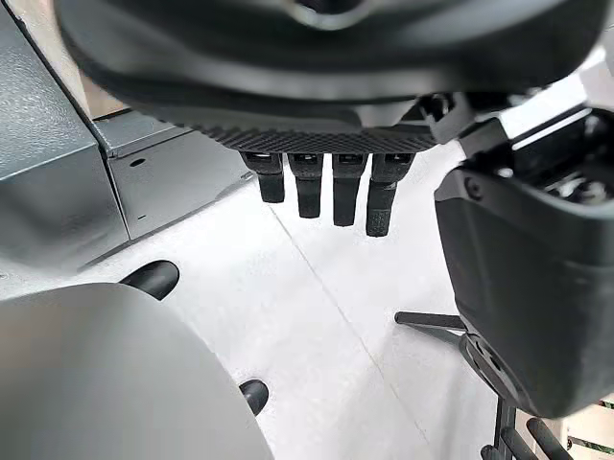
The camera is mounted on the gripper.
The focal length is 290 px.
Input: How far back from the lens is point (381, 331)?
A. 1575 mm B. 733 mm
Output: B.
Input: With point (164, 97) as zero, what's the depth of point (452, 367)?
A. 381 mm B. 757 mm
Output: B.
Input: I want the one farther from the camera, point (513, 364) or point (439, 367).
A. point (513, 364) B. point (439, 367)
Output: B.
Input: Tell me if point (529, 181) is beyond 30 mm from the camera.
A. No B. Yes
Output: B.
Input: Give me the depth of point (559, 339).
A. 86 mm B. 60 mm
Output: A.
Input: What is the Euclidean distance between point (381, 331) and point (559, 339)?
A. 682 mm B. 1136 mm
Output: A.
